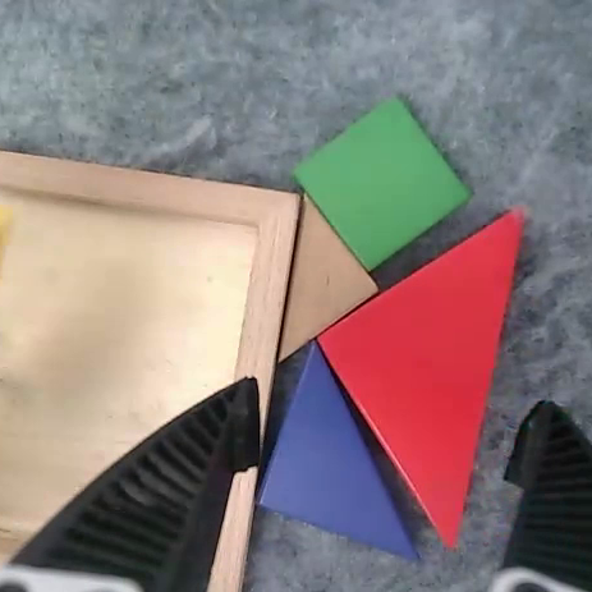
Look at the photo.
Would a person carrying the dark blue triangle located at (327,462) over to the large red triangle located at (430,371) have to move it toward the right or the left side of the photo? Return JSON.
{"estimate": "right"}
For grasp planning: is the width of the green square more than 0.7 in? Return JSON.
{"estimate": true}
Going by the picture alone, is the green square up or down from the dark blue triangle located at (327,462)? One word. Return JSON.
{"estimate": "up"}
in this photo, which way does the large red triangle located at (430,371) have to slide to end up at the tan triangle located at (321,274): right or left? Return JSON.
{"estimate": "left"}
